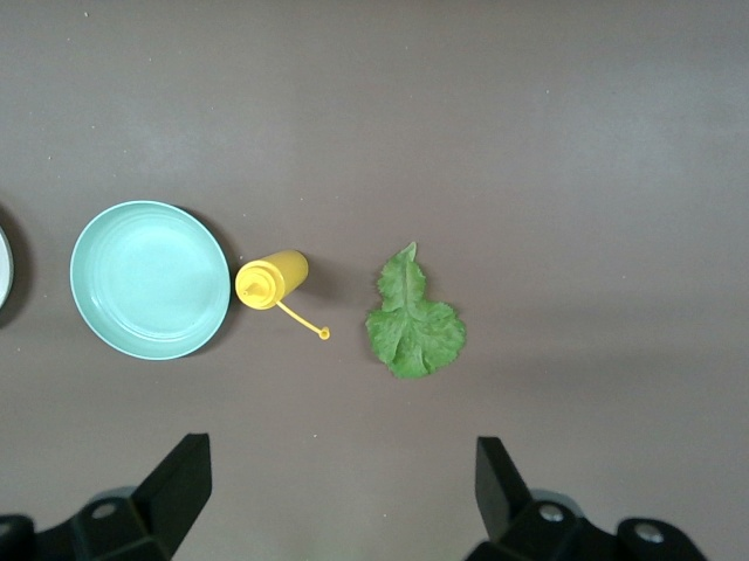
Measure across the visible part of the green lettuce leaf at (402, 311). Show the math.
Real size: about 13.8 cm
Opposite edges: (381, 276), (437, 368)
Size in pixels = sqrt((437 - 381)^2 + (368 - 276)^2) = 108 px
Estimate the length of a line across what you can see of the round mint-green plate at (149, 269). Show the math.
Real size: about 19.7 cm
Opposite edges: (150, 201), (150, 359)
Size in pixels = 359 - 201 = 158 px
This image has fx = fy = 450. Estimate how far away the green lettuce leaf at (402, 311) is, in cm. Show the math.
Distance from the camera = focal length * real size / size in pixels = 450 * 13.8 / 108 = 57.5 cm
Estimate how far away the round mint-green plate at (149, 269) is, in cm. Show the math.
Distance from the camera = focal length * real size / size in pixels = 450 * 19.7 / 158 = 56.1 cm
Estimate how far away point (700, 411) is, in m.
0.581
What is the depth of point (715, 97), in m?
0.518
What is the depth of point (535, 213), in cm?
54.6
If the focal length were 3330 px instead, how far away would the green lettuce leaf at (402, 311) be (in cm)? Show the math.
Distance from the camera = focal length * real size / size in pixels = 3330 * 13.8 / 108 = 425.5 cm
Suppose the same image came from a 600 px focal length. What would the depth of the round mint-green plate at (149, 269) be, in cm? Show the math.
Distance from the camera = focal length * real size / size in pixels = 600 * 19.7 / 158 = 74.8 cm
